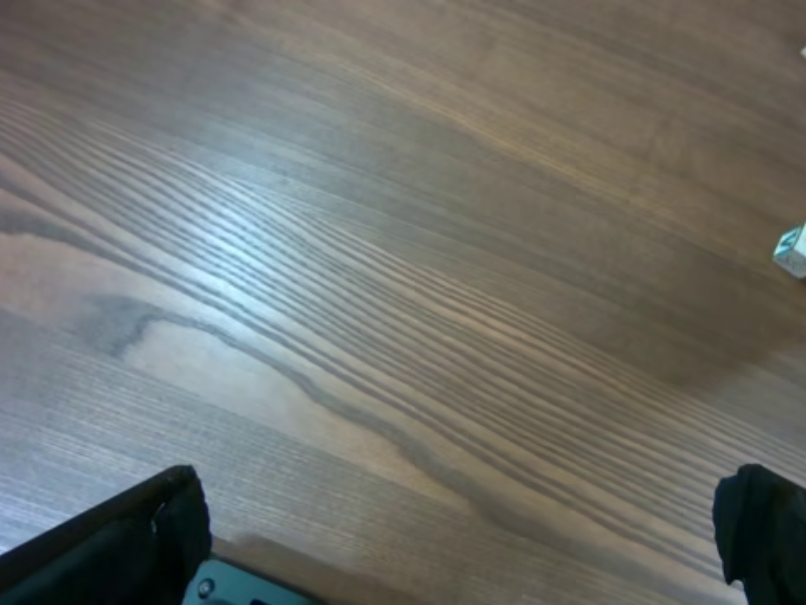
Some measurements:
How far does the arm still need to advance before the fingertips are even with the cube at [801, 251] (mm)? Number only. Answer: 340
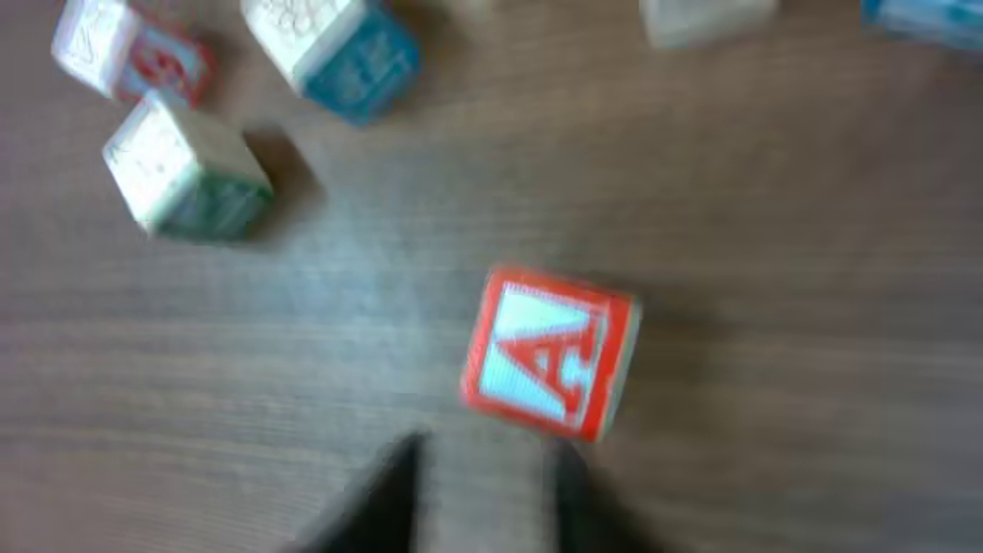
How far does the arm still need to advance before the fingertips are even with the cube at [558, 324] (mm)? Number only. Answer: 15
